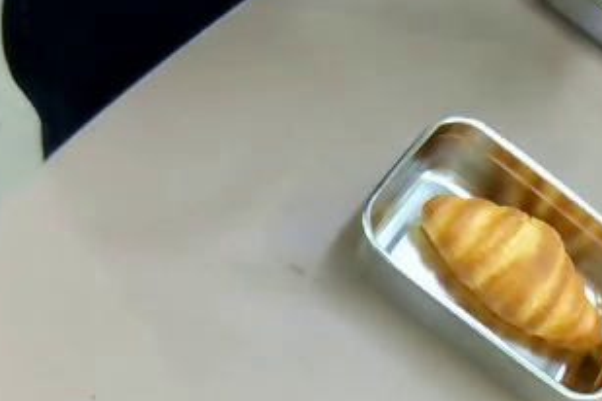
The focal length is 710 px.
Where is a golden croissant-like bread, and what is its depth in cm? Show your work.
Location: (503, 255)
Endpoints: (467, 200), (569, 349)
Apparent size = sqrt((569 - 467)^2 + (349 - 200)^2) = 181 px
Actual size: about 11.8 cm
Distance from the camera = focal length * actual size / apparent size = 710 * 11.8 / 181 = 46.3 cm
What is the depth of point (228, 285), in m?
0.42
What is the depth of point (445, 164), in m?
0.47
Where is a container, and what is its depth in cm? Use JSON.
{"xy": [460, 158], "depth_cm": 46.6}
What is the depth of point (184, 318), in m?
0.41
